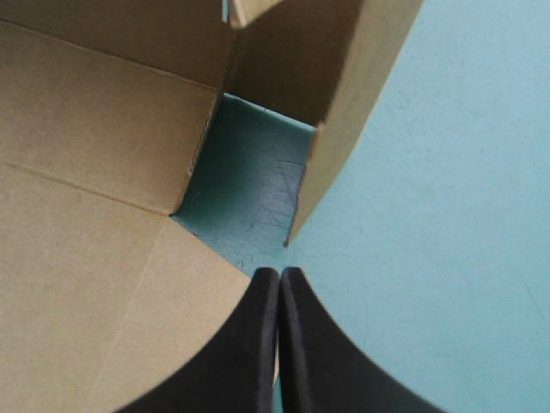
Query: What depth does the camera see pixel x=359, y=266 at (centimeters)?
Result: It's 28.4 centimeters away.
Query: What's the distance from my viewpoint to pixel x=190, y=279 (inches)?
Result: It's about 10.5 inches away.
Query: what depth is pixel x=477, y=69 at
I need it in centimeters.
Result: Its depth is about 34.0 centimeters.
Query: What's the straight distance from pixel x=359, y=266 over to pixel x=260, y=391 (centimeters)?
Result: Around 22.9 centimeters.
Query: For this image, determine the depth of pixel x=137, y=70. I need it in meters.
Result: About 0.315 meters from the camera.
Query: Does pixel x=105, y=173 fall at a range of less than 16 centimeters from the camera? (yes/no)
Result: No.
